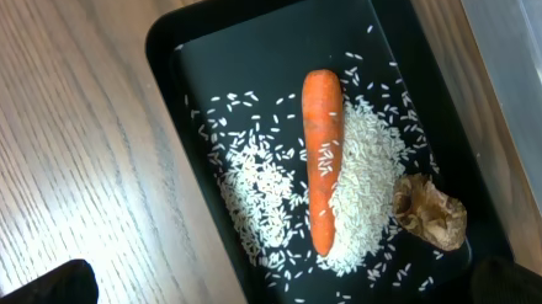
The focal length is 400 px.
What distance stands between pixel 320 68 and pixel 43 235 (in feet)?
0.780

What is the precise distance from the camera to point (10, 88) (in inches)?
11.53

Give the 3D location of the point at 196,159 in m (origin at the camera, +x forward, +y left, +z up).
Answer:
(0.294, 0.054, -0.005)

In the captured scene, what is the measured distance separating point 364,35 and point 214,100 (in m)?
0.128

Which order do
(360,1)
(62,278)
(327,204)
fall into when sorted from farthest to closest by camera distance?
(360,1) > (327,204) > (62,278)

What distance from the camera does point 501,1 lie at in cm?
27.6

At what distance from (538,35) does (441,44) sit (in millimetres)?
79

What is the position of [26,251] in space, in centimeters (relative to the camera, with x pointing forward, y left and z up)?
(29.3, 17.4, -7.1)

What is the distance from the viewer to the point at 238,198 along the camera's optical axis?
0.303 meters

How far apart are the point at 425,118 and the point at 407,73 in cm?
3.9

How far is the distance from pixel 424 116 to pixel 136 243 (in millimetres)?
240

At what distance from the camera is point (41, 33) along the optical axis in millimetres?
295

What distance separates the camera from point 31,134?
294 millimetres

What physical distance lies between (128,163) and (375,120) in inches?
7.46

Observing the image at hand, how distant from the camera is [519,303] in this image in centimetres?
7.7

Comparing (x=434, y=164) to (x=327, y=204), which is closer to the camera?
(x=327, y=204)

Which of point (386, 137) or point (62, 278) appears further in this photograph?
point (386, 137)

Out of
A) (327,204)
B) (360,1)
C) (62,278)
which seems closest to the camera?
(62,278)

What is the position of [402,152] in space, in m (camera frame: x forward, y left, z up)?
(0.313, -0.104, 0.000)

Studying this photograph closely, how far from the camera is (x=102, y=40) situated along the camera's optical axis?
0.978 feet

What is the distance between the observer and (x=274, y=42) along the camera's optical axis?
30.6cm

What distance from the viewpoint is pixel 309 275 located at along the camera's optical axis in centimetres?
30.7

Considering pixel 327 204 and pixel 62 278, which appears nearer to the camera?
pixel 62 278
